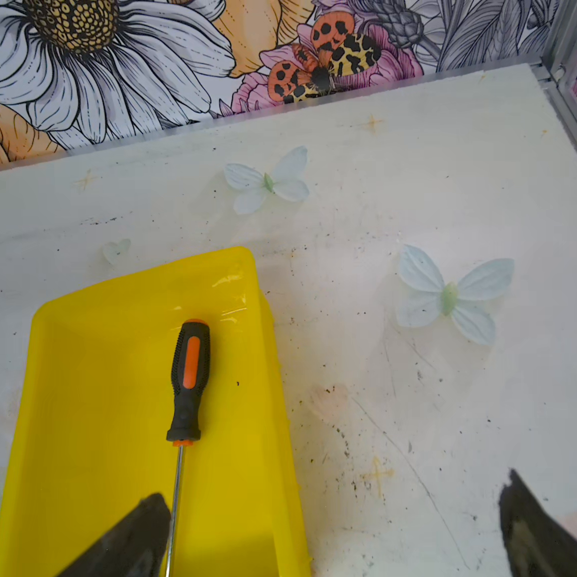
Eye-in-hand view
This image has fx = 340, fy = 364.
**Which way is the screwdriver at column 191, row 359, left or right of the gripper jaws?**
left

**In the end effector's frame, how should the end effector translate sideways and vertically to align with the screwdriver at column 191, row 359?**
left by 0.117 m; down by 0.070 m

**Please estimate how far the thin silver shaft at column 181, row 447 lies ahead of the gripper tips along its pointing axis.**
roughly 0.143 m

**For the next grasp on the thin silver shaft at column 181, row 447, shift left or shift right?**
left

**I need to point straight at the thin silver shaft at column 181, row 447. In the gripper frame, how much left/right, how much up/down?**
left by 0.124 m; down by 0.128 m

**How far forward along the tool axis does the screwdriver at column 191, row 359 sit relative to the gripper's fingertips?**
roughly 0.177 m

